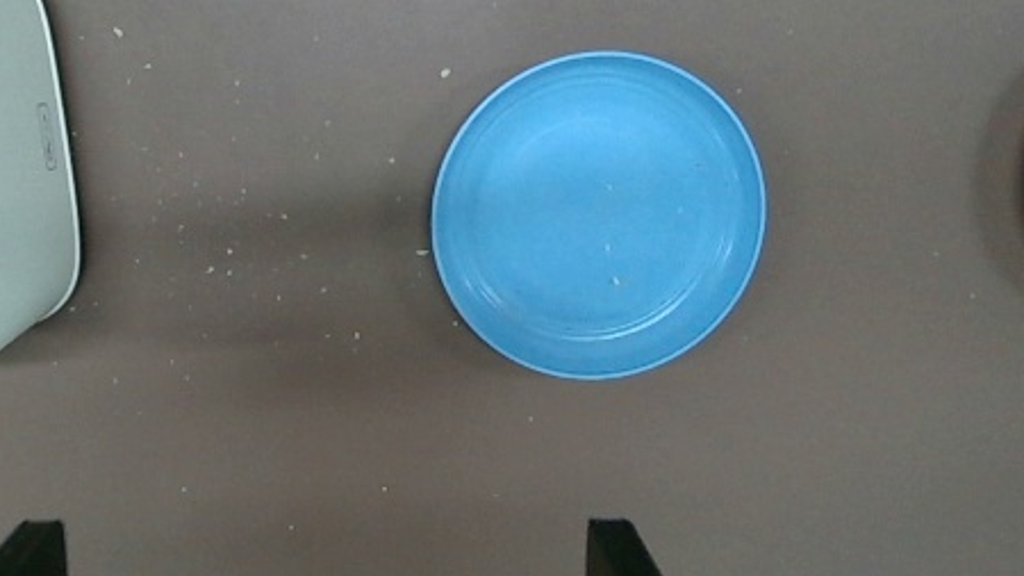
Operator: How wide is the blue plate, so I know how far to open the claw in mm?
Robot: 197 millimeters
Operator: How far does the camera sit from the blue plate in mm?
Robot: 539 millimeters
